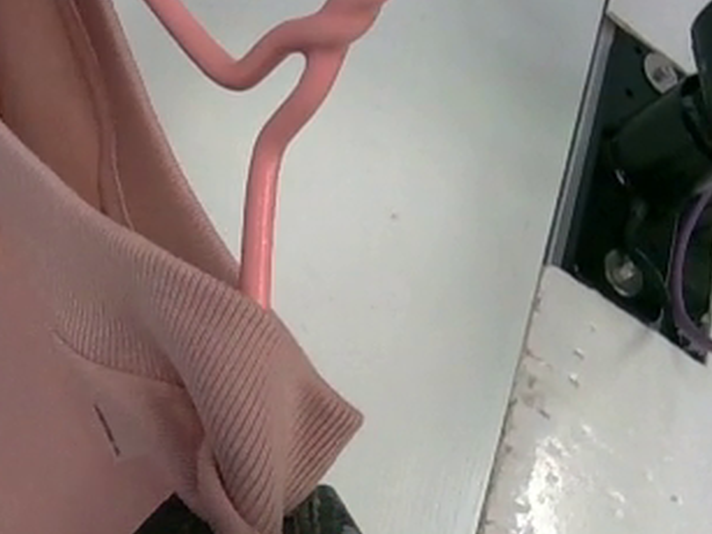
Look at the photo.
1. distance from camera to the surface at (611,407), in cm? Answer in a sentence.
From where the picture was taken, the surface at (611,407) is about 50.1 cm away.
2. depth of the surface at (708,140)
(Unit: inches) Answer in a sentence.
The distance from the camera to the surface at (708,140) is 20.0 in.
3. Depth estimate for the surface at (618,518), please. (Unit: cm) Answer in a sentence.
Along the camera's viewing axis, the surface at (618,518) is 47.3 cm out.
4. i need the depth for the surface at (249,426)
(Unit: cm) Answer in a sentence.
In camera coordinates, the surface at (249,426) has a depth of 11.2 cm.
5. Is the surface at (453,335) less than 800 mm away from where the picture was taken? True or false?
true
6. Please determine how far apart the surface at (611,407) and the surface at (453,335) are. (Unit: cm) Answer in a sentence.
The segment joining the surface at (611,407) and the surface at (453,335) has a length of 10.6 cm.
